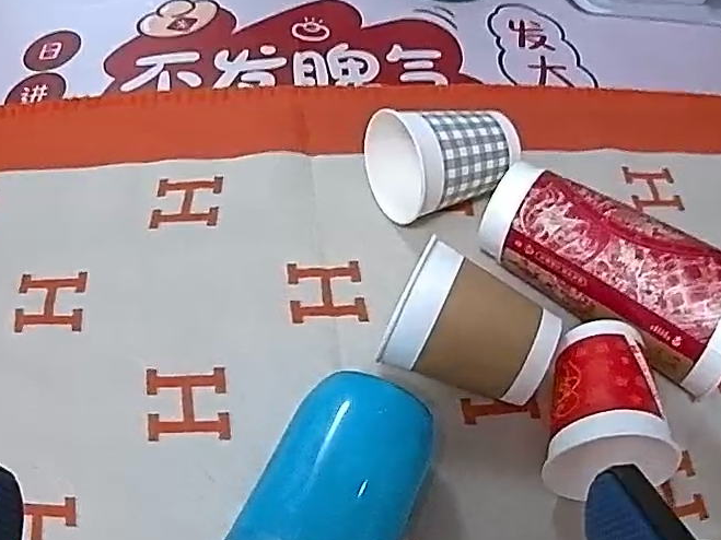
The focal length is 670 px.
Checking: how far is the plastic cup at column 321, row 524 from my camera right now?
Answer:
28.0 cm.
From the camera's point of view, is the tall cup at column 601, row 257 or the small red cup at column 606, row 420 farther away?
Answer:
The tall cup.
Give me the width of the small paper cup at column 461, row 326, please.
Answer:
6.2 cm.
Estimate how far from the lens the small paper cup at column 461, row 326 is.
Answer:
34.0 cm.
